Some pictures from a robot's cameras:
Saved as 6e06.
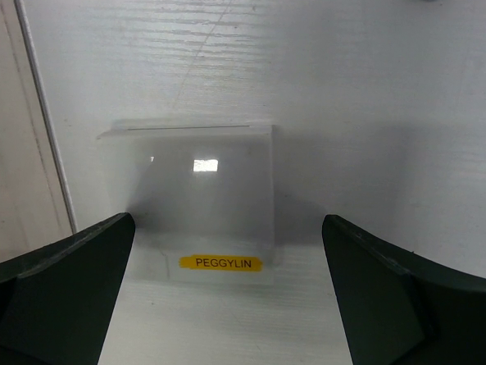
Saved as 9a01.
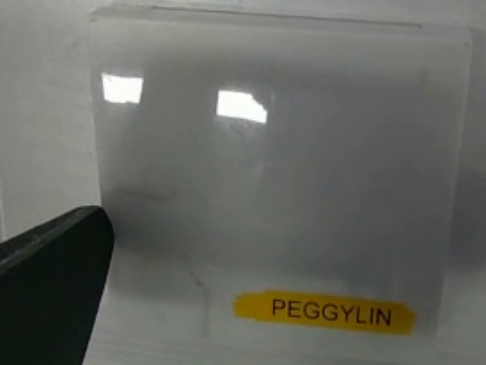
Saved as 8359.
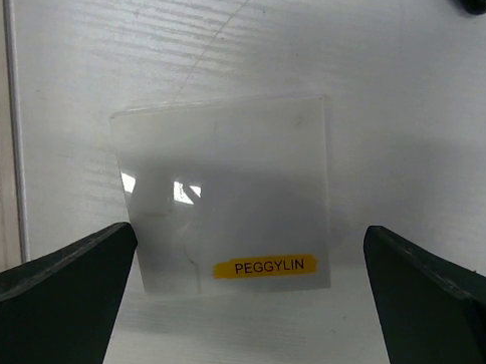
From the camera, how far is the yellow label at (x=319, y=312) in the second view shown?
Approximately 159 millimetres.
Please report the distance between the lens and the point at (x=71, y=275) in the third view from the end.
Approximately 95 millimetres.
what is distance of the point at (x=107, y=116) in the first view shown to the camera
Close to 143 millimetres.
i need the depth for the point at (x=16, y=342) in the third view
About 82 millimetres.
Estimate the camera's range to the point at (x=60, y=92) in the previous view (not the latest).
It's 159 millimetres away.
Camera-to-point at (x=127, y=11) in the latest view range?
Estimated at 139 millimetres.
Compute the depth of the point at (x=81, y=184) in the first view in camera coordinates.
That's 159 millimetres.
